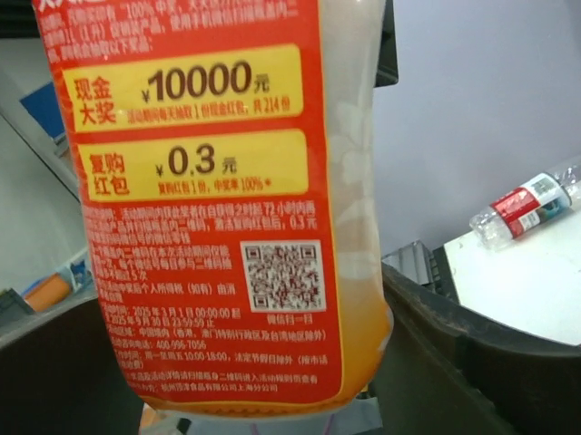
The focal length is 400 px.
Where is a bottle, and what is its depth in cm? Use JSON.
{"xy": [565, 186], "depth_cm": 58.6}
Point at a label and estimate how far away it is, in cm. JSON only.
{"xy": [537, 201], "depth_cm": 56.9}
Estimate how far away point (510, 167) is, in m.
0.668
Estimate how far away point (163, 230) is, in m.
0.073
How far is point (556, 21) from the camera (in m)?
0.564
